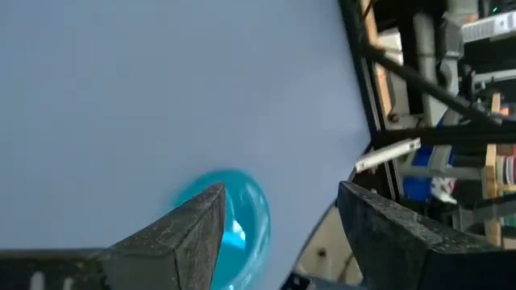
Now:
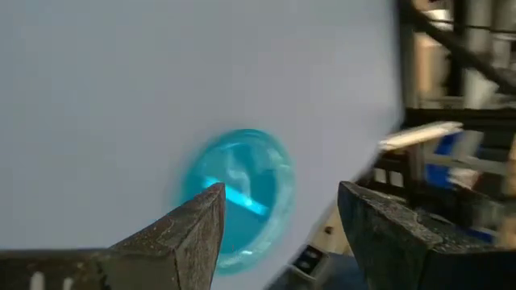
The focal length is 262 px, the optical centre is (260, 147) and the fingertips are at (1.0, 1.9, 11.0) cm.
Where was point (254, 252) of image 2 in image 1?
[239, 287]
